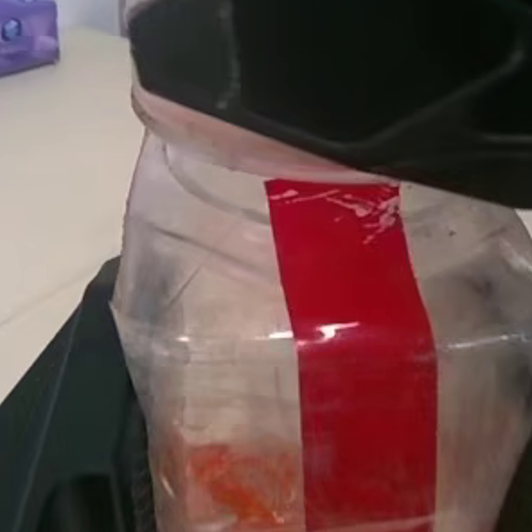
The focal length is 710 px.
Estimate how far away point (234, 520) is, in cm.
6.4
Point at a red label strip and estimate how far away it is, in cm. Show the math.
Location: (362, 333)
Opposite edges: (303, 405), (436, 392)
Span in pixels = sqrt((436 - 303)**2 + (405 - 392)**2) = 134 px
Real span ~ 1.1 cm
Depth = focal length * real span / span in pixels = 710 * 1.1 / 134 = 5.8 cm
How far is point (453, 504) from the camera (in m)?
0.063
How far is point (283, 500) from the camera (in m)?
0.063
